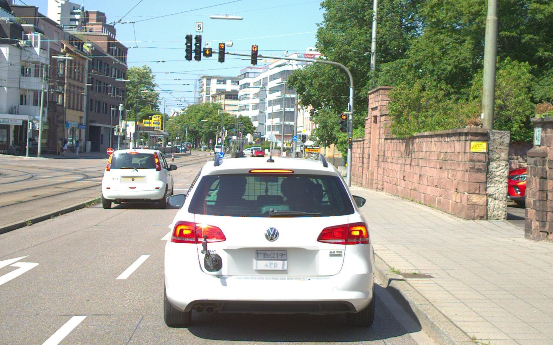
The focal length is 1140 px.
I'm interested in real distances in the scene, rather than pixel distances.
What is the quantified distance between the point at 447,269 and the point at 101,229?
9475mm

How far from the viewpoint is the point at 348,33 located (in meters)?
60.0

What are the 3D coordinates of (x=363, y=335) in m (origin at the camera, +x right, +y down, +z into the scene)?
(0.70, 1.30, 9.09)

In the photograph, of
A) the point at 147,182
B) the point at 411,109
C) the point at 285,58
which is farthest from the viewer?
the point at 285,58

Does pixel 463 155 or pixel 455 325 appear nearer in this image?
pixel 455 325

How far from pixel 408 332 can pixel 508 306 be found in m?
1.28

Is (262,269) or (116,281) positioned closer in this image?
(262,269)

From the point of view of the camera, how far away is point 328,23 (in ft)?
204

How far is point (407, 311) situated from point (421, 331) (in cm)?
126

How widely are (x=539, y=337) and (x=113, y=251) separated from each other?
30.6 feet

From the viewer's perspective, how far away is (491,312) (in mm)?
10003

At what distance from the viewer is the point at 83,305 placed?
10995mm

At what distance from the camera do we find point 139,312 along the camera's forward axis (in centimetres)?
1058

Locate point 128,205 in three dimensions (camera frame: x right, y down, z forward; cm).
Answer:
(-403, 88, 3083)

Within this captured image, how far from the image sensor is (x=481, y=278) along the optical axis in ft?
42.2

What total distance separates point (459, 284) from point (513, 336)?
11.2 feet

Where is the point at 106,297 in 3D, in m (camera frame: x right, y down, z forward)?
(-1.75, 1.28, 11.66)

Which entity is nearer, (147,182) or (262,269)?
(262,269)

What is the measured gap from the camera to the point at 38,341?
8.92 metres

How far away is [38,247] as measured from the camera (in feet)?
57.5

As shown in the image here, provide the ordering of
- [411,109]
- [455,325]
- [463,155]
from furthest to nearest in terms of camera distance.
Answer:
[411,109] > [463,155] > [455,325]

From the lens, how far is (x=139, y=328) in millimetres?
9682

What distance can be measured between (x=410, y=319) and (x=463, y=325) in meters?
1.17
